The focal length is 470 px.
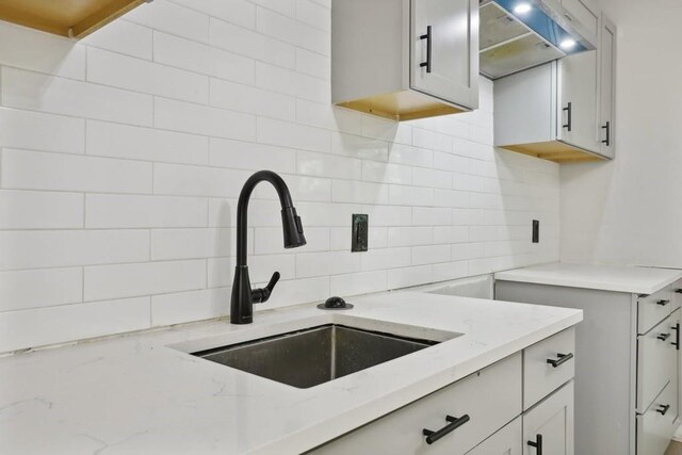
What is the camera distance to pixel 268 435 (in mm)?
590

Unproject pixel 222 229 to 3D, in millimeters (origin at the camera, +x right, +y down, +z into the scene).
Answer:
(-326, 6, 1296)

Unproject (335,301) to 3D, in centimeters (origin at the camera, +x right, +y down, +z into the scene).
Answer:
(-2, 23, 148)

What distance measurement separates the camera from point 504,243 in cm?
261

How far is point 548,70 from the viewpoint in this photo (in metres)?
2.45

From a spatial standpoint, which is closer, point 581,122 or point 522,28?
point 522,28

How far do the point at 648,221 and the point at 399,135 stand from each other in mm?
1899

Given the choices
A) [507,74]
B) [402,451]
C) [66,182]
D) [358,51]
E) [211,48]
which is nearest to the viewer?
[402,451]

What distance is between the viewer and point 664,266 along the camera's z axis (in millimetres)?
2789

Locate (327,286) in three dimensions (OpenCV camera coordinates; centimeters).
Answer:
(-5, 20, 161)

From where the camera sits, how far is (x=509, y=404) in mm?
1167

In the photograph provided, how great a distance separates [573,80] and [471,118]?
2.25ft

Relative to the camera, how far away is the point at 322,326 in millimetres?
1389

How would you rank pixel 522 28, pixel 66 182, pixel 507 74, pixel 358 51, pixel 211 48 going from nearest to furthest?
pixel 66 182 → pixel 211 48 → pixel 358 51 → pixel 522 28 → pixel 507 74

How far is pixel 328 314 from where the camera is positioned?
1400mm

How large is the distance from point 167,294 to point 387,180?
3.23 feet

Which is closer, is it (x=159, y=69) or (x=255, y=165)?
(x=159, y=69)

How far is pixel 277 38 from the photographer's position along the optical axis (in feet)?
4.79

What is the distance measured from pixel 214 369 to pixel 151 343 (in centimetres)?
25

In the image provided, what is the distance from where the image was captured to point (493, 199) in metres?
2.51

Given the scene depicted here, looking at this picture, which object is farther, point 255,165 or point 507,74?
point 507,74

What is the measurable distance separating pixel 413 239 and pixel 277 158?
0.77 meters

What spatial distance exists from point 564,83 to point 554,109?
0.16 metres
